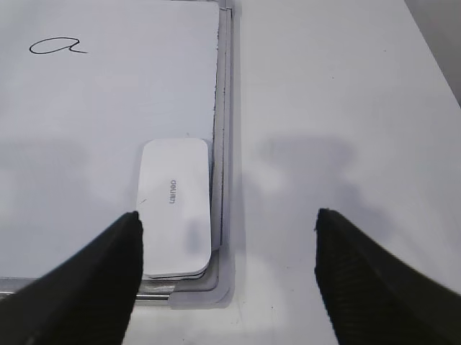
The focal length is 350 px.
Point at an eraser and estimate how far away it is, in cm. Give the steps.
Position in the image: (176, 206)
Opposite edges: (136, 209), (209, 207)
Size in the image = sqrt((209 - 136)^2 + (209 - 207)^2) = 73 px
Real size ≈ 6.0 cm
Distance from the camera = focal length * real size / size in the image = 350 * 6.0 / 73 = 28.8 cm
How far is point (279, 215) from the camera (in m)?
0.34
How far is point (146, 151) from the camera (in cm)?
33.3
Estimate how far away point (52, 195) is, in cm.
33.6
